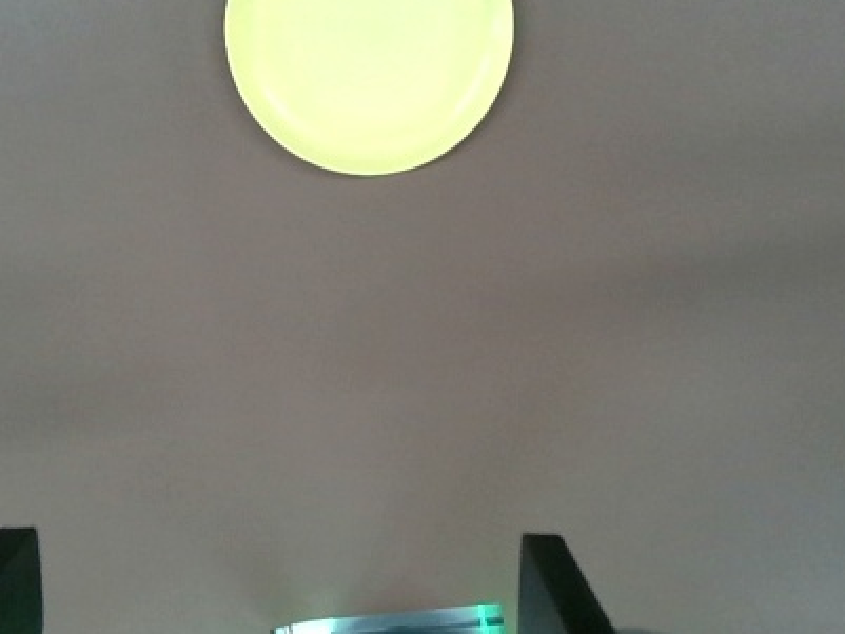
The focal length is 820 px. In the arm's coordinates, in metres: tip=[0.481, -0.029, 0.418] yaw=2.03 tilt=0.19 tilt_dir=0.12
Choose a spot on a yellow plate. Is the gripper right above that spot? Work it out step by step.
Yellow plate: pixel (369, 26)
Spot straight below the gripper: (358, 169)
Offset right in the image ~ 0.008 m
Offset up in the image ~ 0.094 m
Image right, in the arm's axes = (cos(yaw), sin(yaw)) = (cos(2.03), sin(2.03)) = (-0.443, 0.896)
Image up, in the arm's axes = (-sin(yaw), cos(yaw)) = (-0.896, -0.443)
Move = offset right * image right + offset up * image up = 0.008 * (-0.443, 0.896) + 0.094 * (-0.896, -0.443) = (-0.088, -0.034) m
Target = tip + move = (0.481, -0.029) + (-0.088, -0.034) = (0.393, -0.063) m
Length of the move = sqrt((-0.088)**2 + (-0.034)**2) = 0.094 m
Lined up (within 0.02 m)? 0.094 >= 0.02, so no
